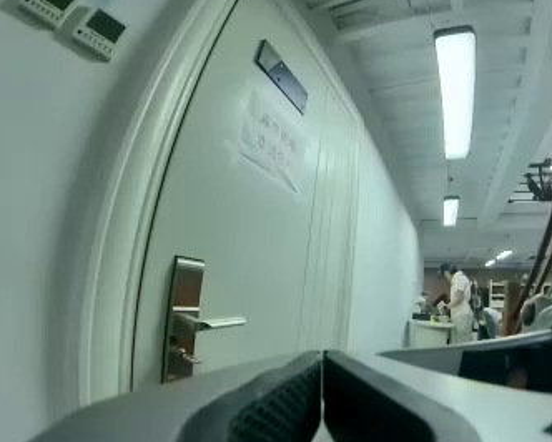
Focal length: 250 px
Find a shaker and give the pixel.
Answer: No shaker in this image
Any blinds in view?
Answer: No
